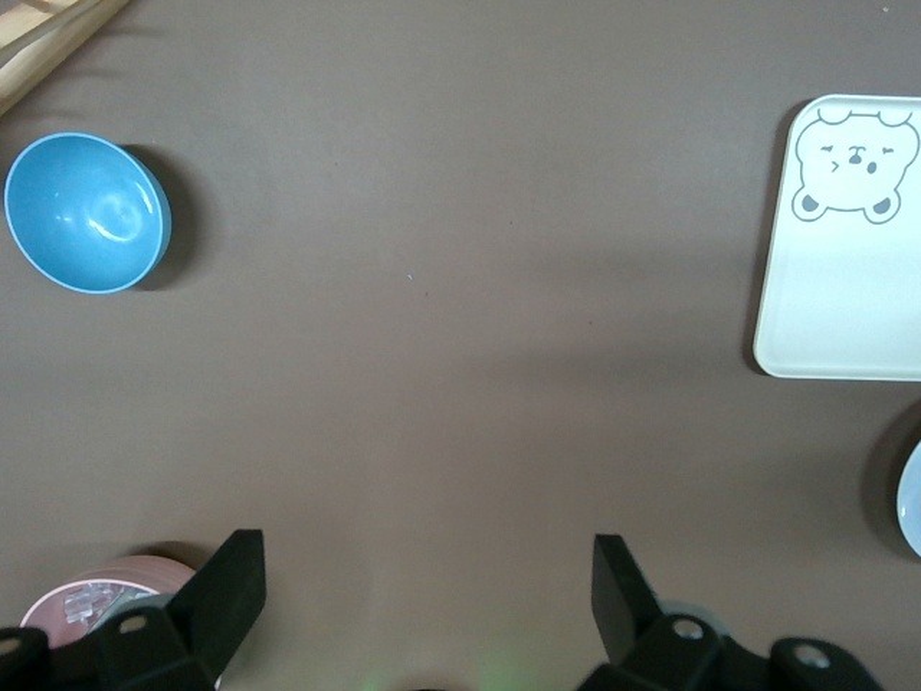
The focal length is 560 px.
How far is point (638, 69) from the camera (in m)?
0.50
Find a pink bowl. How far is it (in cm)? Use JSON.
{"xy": [108, 599], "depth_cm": 57.5}
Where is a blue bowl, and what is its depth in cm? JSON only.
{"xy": [85, 212], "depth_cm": 51.1}
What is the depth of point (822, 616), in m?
0.65
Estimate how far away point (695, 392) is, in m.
0.58
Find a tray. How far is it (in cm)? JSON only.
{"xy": [848, 288], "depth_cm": 54.8}
